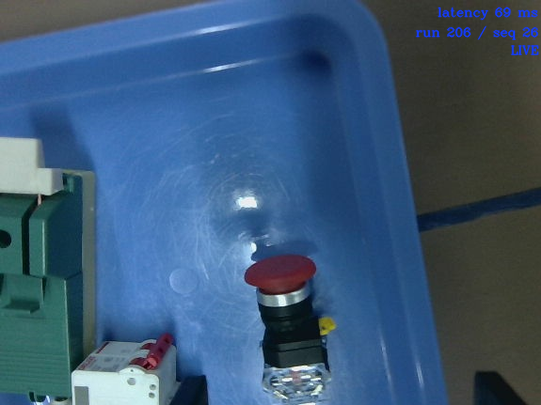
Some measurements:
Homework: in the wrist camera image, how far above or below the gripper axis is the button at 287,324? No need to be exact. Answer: 1 cm up.
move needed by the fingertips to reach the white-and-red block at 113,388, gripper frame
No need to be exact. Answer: 10 cm to the left, 2 cm down and 3 cm forward.
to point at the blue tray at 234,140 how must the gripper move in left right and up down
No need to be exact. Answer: 4 cm to the left and 9 cm up.
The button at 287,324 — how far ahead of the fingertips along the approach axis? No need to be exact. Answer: About 4 cm.
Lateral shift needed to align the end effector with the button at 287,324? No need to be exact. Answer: 2 cm to the left.
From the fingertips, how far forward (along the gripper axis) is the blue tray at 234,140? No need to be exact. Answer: About 5 cm.
